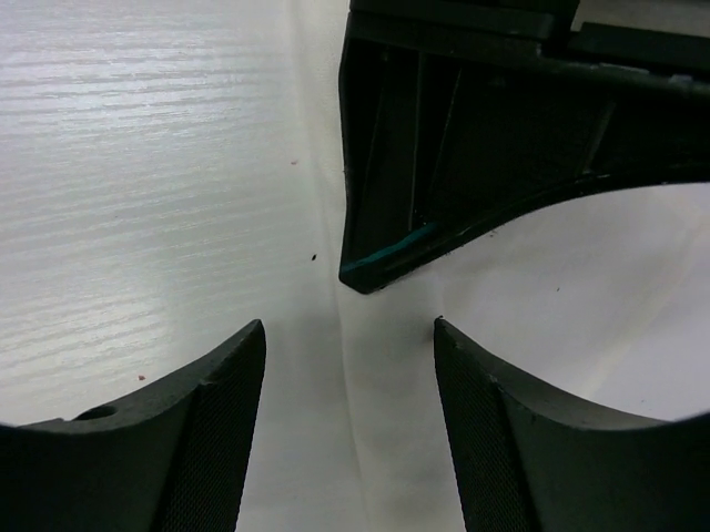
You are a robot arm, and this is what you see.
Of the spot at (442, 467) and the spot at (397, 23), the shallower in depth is the spot at (397, 23).
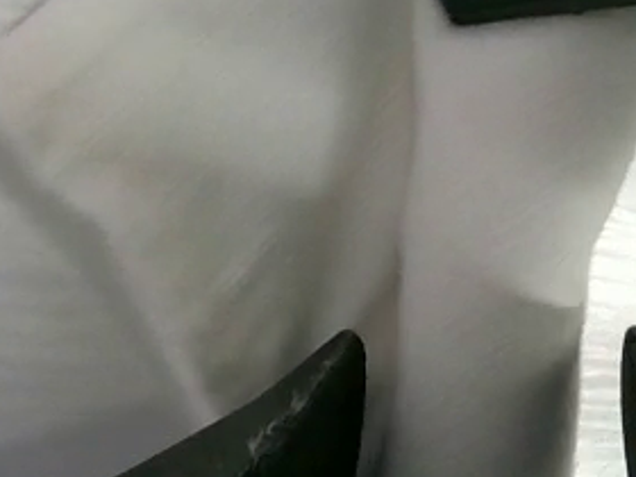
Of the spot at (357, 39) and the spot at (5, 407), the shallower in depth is the spot at (5, 407).
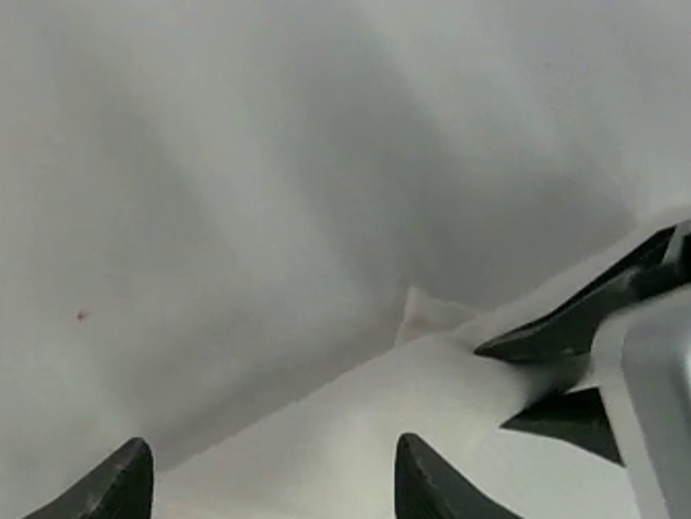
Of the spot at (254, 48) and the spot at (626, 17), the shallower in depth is the spot at (254, 48).
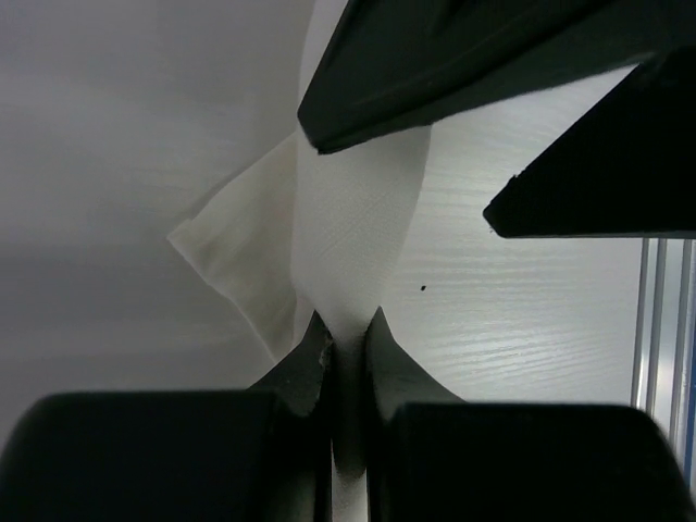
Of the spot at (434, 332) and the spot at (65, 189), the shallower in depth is the spot at (65, 189).
